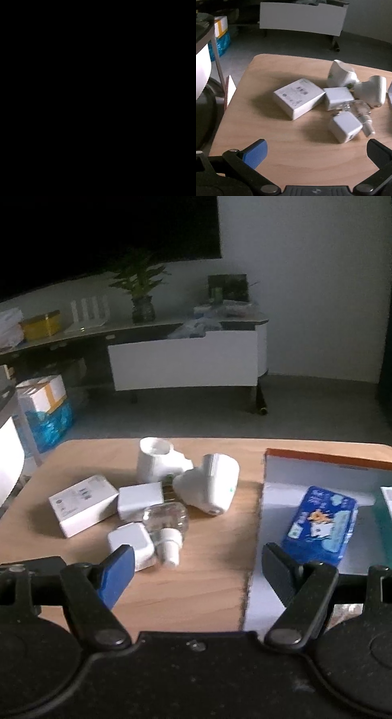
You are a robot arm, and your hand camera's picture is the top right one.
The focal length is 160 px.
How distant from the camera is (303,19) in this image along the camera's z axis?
1039 mm

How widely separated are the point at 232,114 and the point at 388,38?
1.733 metres

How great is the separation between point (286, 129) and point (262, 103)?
0.074 m

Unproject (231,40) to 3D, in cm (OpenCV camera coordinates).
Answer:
(-57.2, -51.0, 131.4)

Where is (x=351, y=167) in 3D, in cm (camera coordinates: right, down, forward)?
(8.2, 10.2, 21.2)

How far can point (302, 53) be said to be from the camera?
1.214 meters

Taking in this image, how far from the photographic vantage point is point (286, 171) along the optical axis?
20.4 centimetres

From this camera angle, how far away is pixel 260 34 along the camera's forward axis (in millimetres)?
1423

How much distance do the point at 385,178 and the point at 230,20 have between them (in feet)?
4.962

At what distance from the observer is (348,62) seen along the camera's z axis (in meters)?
1.180

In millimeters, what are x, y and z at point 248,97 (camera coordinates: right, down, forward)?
(-88, -1, 305)

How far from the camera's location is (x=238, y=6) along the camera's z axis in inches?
45.63

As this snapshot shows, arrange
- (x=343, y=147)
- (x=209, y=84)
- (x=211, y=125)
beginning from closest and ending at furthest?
(x=343, y=147)
(x=211, y=125)
(x=209, y=84)

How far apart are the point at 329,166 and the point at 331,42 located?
1.366 meters

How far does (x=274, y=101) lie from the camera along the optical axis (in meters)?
0.301

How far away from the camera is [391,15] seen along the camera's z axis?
4.061 ft

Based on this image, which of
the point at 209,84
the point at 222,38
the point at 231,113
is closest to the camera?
the point at 231,113

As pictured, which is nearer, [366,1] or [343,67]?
[343,67]

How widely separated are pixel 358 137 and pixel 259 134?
163mm

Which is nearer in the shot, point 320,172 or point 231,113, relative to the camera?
point 320,172

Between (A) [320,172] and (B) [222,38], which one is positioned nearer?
(A) [320,172]

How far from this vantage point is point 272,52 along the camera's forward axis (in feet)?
3.935

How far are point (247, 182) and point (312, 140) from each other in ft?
0.607
